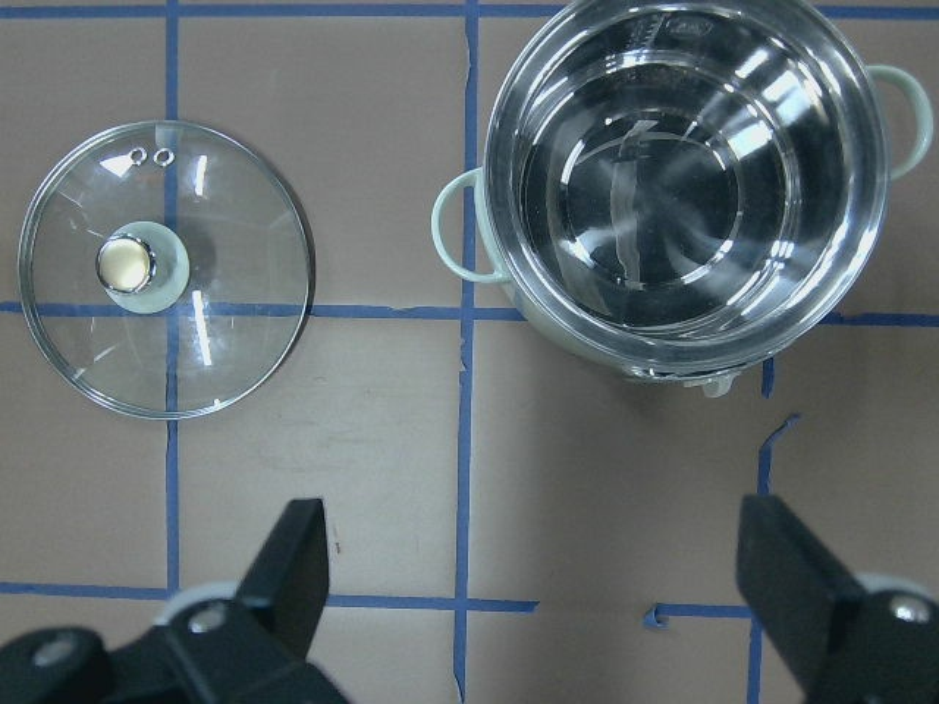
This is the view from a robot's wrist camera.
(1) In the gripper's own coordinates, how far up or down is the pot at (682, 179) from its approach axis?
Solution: Up by 8.9cm
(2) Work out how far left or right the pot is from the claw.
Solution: Right by 12.5cm
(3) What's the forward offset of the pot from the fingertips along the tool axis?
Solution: 36.4cm
